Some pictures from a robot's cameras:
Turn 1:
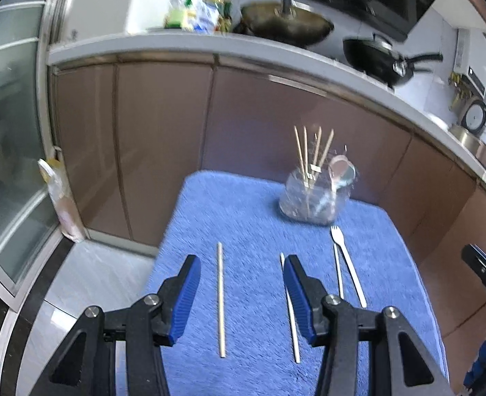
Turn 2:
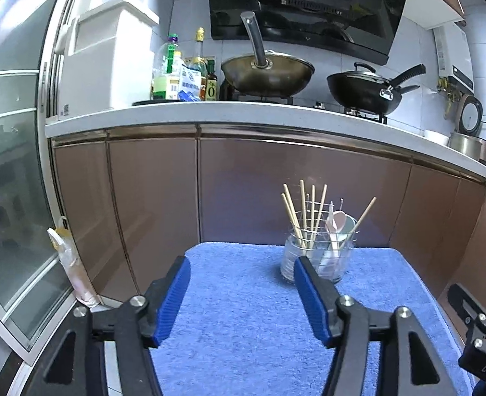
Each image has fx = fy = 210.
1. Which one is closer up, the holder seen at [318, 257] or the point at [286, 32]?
That's the holder seen at [318, 257].
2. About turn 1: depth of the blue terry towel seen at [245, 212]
It's about 433mm away.
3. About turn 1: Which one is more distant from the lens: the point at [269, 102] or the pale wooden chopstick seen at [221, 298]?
The point at [269, 102], I'd say.
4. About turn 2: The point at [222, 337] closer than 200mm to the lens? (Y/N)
N
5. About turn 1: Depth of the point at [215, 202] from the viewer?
The depth is 440mm.
